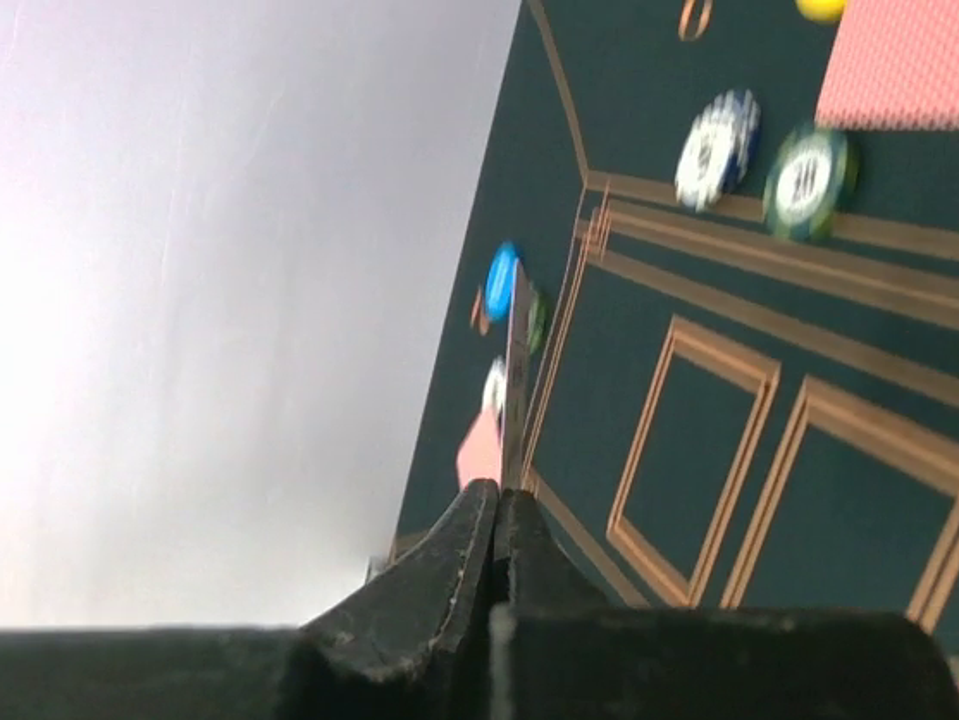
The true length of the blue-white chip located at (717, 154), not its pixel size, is 52 mm.
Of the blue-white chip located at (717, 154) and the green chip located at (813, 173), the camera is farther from the blue-white chip.
